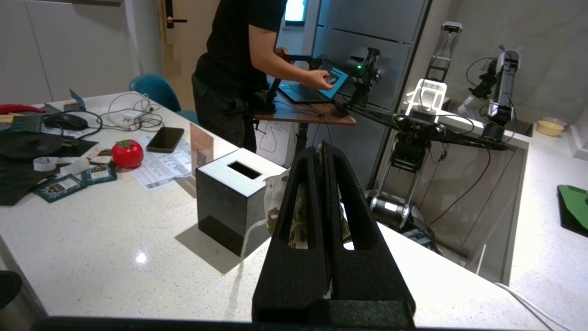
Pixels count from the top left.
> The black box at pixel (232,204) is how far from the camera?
About 54 centimeters from the camera.
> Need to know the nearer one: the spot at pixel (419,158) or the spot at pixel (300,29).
It's the spot at pixel (419,158).
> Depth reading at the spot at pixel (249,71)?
131 centimeters from the camera.
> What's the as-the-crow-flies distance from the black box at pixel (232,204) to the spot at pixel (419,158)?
109 centimeters
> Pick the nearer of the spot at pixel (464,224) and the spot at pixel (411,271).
The spot at pixel (411,271) is the nearer one.
